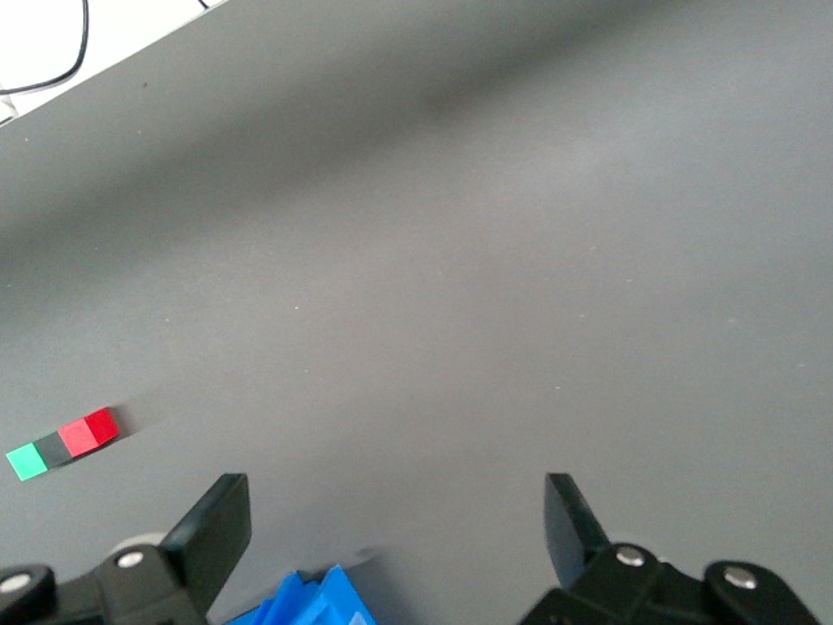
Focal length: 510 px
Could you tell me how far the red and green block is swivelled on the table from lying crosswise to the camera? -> About 26°
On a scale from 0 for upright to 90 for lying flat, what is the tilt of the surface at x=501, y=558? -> About 90°
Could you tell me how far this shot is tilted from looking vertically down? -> About 9°
